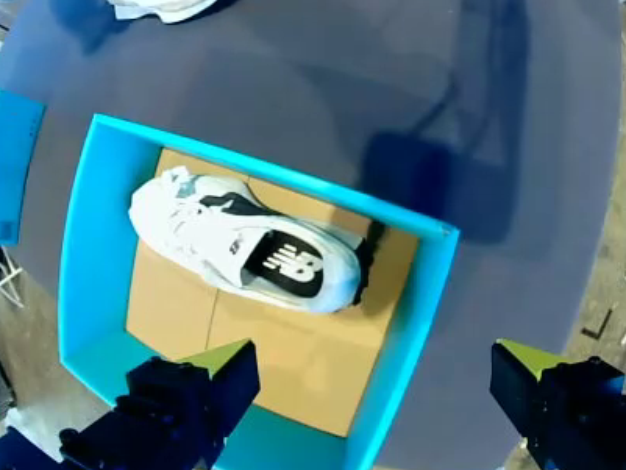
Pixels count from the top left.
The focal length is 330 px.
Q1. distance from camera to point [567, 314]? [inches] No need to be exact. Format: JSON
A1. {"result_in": 13}

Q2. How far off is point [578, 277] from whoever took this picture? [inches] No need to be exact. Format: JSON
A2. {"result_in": 12}

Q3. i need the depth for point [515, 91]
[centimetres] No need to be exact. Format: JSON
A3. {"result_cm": 33}

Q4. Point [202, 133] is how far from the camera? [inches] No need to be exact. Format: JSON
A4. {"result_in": 16}

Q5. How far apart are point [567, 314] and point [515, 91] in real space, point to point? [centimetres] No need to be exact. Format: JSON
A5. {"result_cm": 30}

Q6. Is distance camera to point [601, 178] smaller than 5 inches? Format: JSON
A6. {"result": false}

